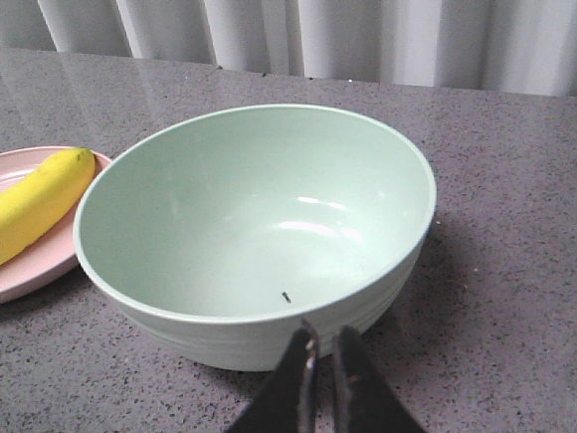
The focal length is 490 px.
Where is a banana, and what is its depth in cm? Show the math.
Location: (36, 201)
Opposite edges: (24, 178), (56, 222)
Apparent span = √((56 − 24)² + (222 − 178)²) = 54 px
True span ≈ 4.4 cm
Distance from the camera = focal length × true span ÷ apparent span = 490 × 4.4 ÷ 54 = 39.9 cm
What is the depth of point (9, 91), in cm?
65.0
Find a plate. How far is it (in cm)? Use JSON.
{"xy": [47, 259], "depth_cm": 37.6}
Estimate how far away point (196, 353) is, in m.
0.235
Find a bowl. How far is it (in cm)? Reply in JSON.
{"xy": [253, 221], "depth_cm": 36.6}
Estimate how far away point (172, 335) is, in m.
0.219
